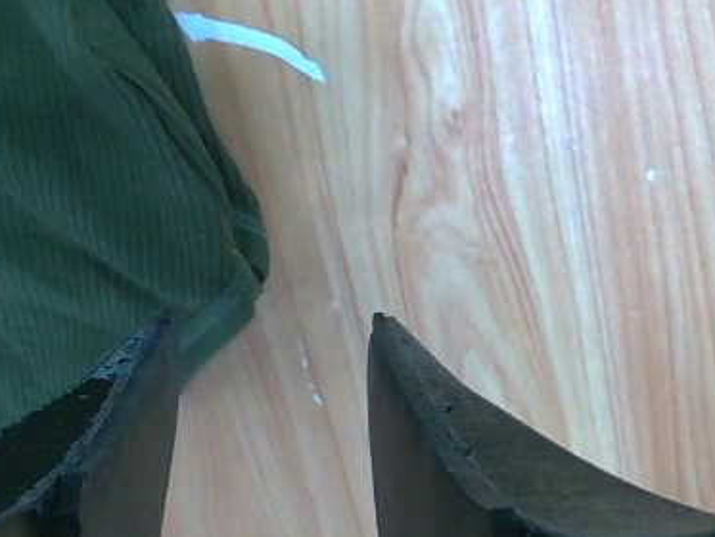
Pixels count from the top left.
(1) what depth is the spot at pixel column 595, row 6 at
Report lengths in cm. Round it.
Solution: 16 cm
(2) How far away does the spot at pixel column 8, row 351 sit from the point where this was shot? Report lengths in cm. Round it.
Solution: 18 cm
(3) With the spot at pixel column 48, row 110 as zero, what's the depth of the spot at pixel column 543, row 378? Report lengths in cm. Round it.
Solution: 4 cm
